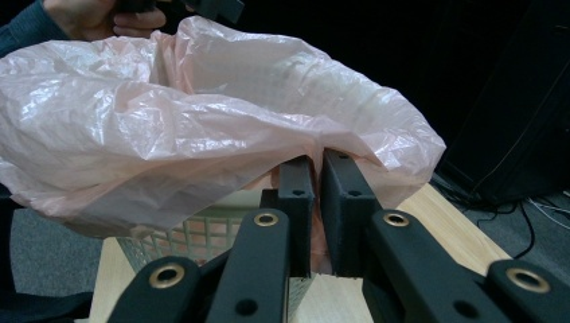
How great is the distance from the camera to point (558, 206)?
67.88 inches

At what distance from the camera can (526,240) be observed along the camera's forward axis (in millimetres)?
1466

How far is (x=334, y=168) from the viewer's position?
0.09 meters

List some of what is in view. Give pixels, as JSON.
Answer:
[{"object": "white mesh bin", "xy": [202, 237]}]

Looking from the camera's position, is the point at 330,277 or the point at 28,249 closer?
the point at 330,277

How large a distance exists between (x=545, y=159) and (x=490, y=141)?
357mm

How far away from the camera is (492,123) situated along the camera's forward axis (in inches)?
51.53

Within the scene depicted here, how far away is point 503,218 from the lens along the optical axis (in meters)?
1.58

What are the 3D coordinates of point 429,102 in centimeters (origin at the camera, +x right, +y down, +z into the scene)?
(74.9, -30.1, 150.4)

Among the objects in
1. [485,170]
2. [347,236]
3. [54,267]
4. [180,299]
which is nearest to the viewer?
[180,299]

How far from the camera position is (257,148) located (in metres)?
0.09

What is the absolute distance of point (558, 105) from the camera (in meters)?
1.18

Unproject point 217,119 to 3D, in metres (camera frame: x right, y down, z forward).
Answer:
(-0.021, -0.013, 0.092)

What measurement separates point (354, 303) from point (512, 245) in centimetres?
148.5

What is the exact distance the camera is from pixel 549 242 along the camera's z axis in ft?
4.81

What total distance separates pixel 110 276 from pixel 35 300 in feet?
0.59

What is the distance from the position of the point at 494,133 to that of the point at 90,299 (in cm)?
156.9

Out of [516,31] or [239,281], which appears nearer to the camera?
[239,281]
